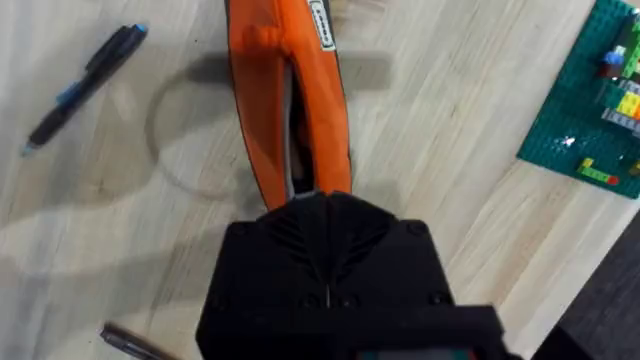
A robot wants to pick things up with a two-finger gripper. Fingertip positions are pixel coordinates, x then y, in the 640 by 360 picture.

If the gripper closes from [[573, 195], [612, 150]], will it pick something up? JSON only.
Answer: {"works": true}

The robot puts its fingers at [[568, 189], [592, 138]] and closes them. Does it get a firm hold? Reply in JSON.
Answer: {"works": true}

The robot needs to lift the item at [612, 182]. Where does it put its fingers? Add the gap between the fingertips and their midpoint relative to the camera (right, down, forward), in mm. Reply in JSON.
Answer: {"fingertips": [[583, 185], [599, 159]], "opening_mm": 30, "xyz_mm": [278, -2, 380]}

